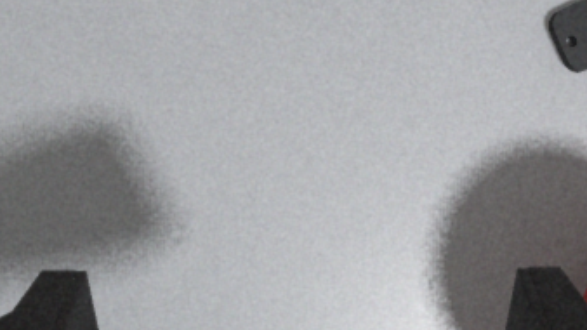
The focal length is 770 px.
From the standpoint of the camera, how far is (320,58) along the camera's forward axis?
235mm

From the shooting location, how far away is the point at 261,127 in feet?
0.75

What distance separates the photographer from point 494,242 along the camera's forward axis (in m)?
0.24

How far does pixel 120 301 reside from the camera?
0.22 metres

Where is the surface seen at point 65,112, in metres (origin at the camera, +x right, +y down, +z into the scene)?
(-0.063, -0.015, 0.218)

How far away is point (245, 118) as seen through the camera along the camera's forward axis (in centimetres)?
22.9

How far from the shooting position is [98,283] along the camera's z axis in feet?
0.71

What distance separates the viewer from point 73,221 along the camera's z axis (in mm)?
216

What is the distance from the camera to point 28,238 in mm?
213

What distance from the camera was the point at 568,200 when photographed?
252 mm
